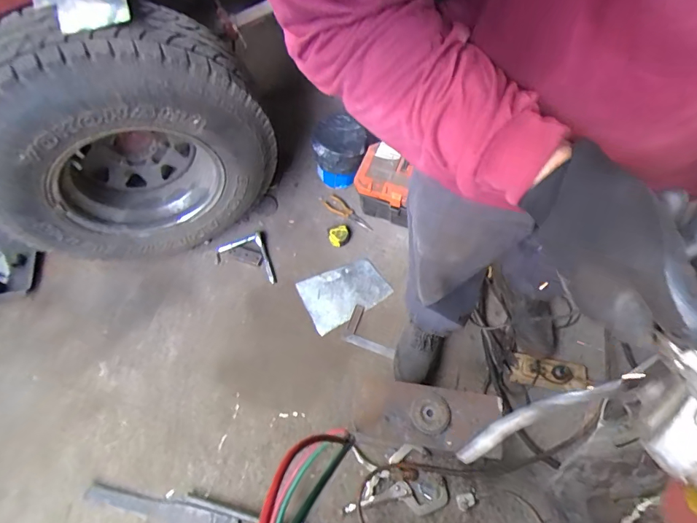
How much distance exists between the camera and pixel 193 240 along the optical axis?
138.3 centimetres

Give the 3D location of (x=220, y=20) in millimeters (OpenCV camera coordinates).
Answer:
(-403, -760, 1297)

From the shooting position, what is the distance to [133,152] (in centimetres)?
124.3

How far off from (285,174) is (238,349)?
0.69 metres

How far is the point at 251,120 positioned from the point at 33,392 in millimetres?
945

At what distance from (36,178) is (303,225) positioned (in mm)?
775

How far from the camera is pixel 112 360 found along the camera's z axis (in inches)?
50.06

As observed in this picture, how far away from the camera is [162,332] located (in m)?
1.33

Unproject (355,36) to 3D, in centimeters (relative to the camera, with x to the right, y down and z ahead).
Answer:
(0.5, -16.8, 30.7)

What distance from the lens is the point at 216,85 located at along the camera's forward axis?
3.286 ft

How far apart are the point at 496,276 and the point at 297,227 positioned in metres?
0.69

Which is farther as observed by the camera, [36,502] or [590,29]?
[36,502]

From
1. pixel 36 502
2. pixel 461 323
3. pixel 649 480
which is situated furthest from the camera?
pixel 36 502

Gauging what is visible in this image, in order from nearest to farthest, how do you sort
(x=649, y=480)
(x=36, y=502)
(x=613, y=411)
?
(x=649, y=480) → (x=613, y=411) → (x=36, y=502)

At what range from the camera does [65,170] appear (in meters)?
1.02

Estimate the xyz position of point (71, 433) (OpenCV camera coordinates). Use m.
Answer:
(-0.737, 0.456, 1.160)

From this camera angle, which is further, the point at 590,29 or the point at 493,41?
the point at 493,41

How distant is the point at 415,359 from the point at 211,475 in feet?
2.00

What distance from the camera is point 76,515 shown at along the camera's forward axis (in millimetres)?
1091

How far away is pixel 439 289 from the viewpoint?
0.78 metres

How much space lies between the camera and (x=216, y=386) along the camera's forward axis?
4.061ft

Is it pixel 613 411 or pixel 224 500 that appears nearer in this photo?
pixel 613 411

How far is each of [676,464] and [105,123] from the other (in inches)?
43.34
